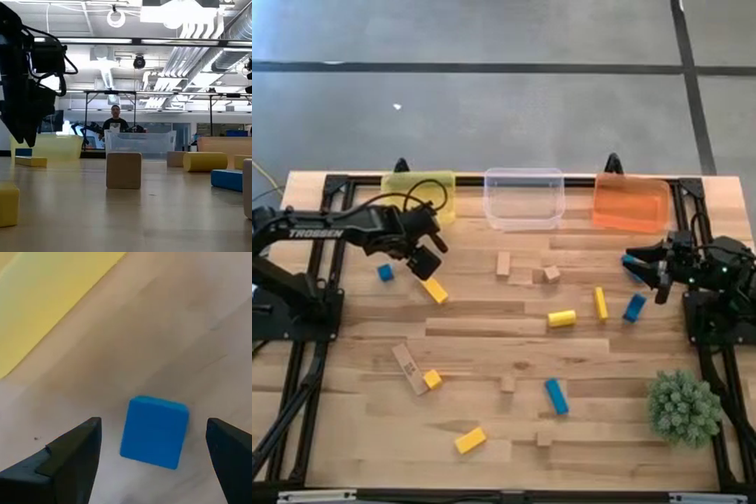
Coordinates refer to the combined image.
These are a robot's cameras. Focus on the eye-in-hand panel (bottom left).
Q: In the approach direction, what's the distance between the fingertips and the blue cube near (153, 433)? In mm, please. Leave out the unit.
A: 17
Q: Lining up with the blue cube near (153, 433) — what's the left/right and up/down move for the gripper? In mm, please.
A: left by 1, down by 11
